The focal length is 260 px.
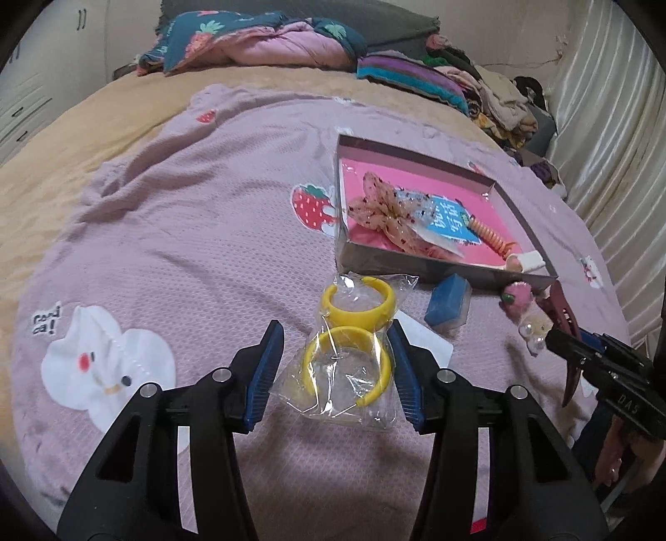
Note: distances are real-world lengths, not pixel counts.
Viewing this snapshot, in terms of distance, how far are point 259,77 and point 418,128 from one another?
0.59 meters

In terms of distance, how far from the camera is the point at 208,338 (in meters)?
0.17

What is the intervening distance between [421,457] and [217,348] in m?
0.17

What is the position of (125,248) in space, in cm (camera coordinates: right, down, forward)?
(-20.1, -1.6, 18.9)

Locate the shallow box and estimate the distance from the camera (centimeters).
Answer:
(416, 262), 21.0 centimeters

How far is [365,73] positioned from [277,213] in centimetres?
106.5

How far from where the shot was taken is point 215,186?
261 millimetres

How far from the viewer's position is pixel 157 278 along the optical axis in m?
0.18

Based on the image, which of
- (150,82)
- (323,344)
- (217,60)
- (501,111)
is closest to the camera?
(323,344)

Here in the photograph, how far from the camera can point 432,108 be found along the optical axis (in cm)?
84.5

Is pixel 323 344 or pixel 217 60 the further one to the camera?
pixel 217 60

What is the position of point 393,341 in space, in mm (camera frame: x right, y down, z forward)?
(25, 32, 101)

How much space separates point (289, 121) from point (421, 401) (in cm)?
45.0

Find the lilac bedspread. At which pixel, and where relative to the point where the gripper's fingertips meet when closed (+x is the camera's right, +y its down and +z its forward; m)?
(187, 250), offset (-0.130, -0.048, 0.074)

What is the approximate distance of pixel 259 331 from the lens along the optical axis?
0.574 ft

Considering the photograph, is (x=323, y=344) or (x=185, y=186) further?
(x=185, y=186)

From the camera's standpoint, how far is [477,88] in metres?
1.22

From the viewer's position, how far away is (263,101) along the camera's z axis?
1.434 ft

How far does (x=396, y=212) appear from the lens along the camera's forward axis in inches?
10.38
